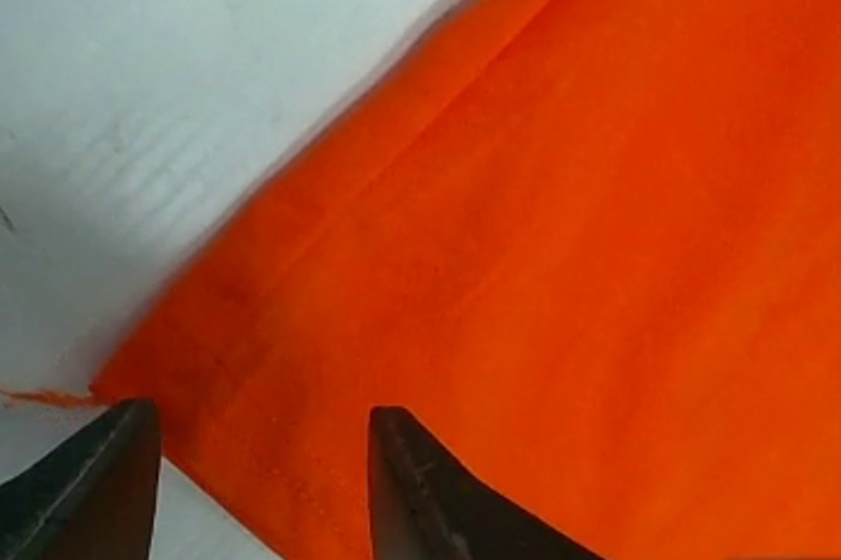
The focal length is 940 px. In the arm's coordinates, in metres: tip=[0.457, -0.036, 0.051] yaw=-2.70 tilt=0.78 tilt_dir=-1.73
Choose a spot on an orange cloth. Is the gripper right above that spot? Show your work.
Orange cloth: pixel (700, 229)
Going straight down, the gripper lands at: (207, 385)
Offset right in the picture ~ 0.120 m
Offset up in the picture ~ 0.020 m
Picture right, in the arm's axes = (cos(yaw), sin(yaw)) = (cos(-2.70), sin(-2.70)) = (-0.904, -0.427)
Picture up, in the arm's axes = (-sin(yaw), cos(yaw)) = (0.427, -0.904)
Move = offset right * picture right + offset up * picture up = 0.120 * (-0.904, -0.427) + 0.020 * (0.427, -0.904) = (-0.100, -0.069) m
New position = tip + move = (0.457, -0.036) + (-0.100, -0.069) = (0.357, -0.105) m
Length of the move = sqrt((-0.100)**2 + (-0.069)**2) = 0.121 m
Lined up (within 0.02 m)? 0.121 >= 0.02, so no
